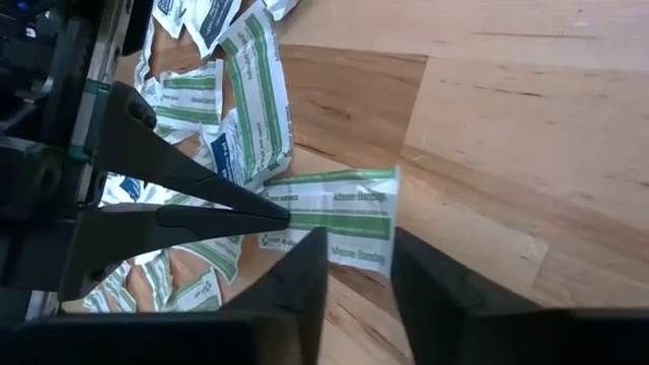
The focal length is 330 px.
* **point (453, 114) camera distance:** 10.4 centimeters
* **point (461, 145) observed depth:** 10.2 centimeters
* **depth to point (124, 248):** 11.7 centimeters
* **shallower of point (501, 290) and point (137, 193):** point (501, 290)
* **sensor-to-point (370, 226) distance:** 12.1 centimeters
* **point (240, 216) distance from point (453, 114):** 9.4 centimeters
